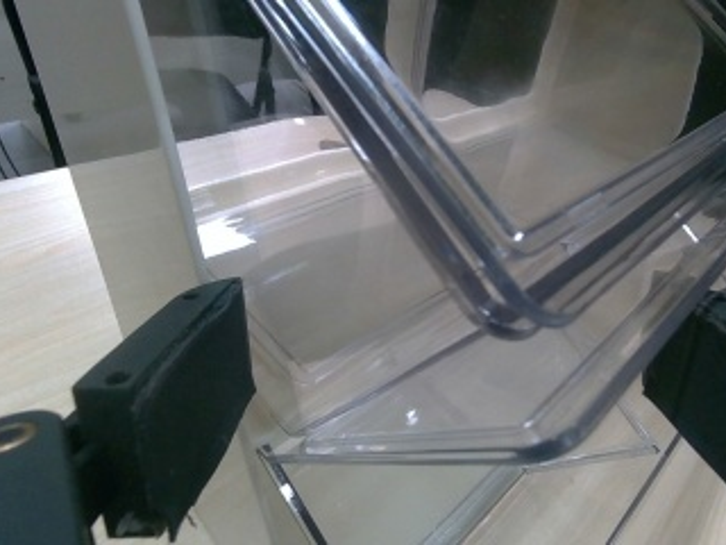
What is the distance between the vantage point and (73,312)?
31.6cm

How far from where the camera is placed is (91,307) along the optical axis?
0.319 metres

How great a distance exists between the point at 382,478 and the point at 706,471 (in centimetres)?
18.6

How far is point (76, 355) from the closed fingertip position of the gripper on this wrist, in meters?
0.255

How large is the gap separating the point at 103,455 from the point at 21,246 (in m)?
0.361

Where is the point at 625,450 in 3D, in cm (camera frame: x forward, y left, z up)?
(26.6, -14.8, -10.1)

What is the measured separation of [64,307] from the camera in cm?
31.7

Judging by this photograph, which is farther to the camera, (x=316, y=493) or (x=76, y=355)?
(x=76, y=355)

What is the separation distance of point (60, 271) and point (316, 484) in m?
0.230

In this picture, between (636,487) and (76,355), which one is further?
(76,355)

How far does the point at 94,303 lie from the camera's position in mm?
323

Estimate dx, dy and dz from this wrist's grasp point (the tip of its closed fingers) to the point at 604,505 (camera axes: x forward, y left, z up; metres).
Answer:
(0.133, -0.108, -0.113)

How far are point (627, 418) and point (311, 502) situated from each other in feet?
0.635

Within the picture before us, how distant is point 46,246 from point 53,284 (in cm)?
4.5

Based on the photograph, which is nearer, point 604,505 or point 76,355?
point 604,505

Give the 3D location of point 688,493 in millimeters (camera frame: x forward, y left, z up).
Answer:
(252, -176, -120)

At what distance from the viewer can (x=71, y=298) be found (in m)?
0.324

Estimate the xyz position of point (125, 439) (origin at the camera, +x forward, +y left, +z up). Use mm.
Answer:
(63, 29, -21)

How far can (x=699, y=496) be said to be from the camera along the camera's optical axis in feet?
0.827

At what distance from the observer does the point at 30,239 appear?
36.5 centimetres

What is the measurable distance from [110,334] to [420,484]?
20.1 centimetres

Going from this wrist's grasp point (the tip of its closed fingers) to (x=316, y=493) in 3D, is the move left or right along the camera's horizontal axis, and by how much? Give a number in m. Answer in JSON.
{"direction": "left", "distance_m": 0.040}

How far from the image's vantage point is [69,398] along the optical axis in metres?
0.268

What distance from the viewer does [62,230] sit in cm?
37.5
